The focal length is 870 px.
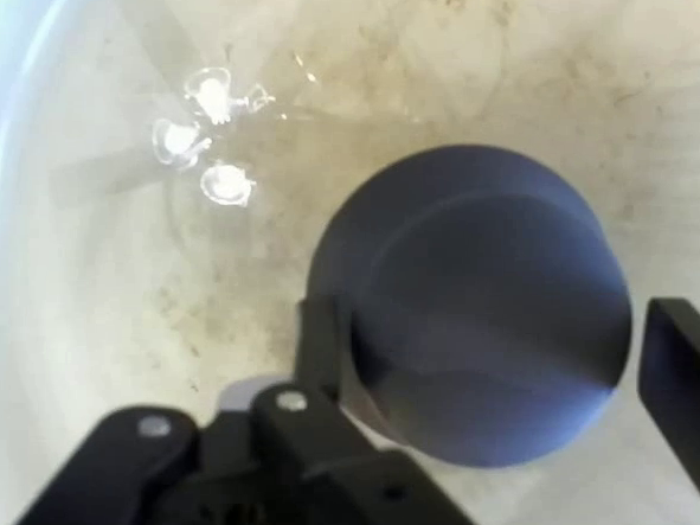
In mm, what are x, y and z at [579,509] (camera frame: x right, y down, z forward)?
(78, 84, 296)

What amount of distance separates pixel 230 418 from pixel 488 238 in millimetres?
62

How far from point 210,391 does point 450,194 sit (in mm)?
143

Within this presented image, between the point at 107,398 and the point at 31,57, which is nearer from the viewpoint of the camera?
the point at 31,57

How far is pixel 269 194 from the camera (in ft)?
0.873

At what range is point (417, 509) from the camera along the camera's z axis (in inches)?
3.64

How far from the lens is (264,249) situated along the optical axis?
0.270 m

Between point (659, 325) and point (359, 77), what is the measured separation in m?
0.132

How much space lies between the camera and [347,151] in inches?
10.47

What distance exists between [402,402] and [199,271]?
0.122 m

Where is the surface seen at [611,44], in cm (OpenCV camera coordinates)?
(7.8, -6.5, 26.2)

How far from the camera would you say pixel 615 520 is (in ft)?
0.970

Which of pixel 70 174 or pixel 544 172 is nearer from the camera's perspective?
pixel 544 172

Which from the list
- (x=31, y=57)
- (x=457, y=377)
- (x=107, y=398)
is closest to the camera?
(x=457, y=377)

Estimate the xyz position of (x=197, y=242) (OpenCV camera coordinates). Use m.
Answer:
(-0.047, -0.006, 0.267)

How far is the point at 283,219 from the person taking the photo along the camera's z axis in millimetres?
268

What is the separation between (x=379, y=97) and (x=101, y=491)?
0.600ft

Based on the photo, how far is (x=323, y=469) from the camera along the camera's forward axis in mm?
101

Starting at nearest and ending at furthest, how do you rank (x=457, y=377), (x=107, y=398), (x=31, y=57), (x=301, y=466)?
(x=301, y=466) < (x=457, y=377) < (x=31, y=57) < (x=107, y=398)

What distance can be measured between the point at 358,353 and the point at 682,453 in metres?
0.059

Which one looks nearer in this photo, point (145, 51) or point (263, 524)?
point (263, 524)

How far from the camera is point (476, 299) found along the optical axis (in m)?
0.161

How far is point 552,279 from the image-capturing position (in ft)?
0.530
